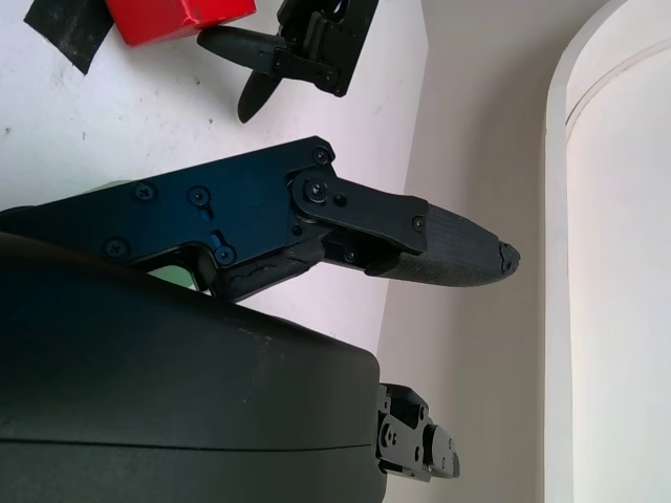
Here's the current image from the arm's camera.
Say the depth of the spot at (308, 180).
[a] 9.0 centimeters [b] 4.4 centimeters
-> a
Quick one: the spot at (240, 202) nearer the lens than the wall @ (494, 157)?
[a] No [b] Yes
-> b
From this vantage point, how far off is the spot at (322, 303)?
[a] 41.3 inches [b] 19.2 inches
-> b
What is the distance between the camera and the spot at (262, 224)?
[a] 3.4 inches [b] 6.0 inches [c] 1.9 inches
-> a
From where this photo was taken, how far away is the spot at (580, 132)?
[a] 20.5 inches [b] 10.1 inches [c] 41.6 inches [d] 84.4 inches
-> c
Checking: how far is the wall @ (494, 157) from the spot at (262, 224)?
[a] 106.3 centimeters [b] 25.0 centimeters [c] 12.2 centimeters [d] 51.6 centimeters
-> a
